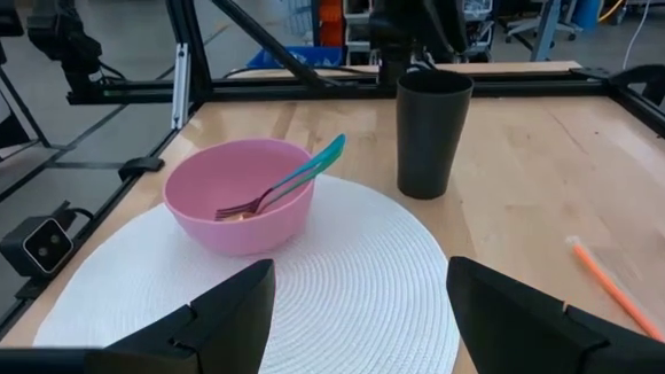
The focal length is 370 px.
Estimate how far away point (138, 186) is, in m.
0.492
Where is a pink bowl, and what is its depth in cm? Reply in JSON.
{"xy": [228, 172], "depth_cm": 41.3}
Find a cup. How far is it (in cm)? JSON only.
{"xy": [422, 99], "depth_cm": 36.1}
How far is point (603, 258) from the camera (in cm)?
34.5
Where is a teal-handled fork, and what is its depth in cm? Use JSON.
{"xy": [326, 158], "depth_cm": 34.9}
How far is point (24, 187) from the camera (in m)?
2.075
